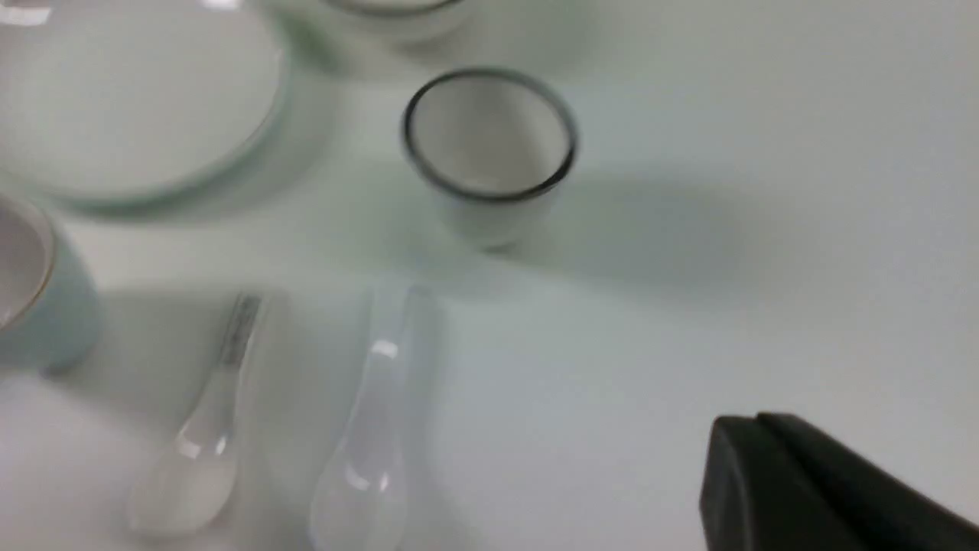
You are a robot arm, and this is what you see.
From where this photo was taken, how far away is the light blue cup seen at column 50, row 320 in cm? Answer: About 27.5 centimetres
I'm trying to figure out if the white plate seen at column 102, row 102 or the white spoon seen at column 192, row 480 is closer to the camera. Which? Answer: The white spoon
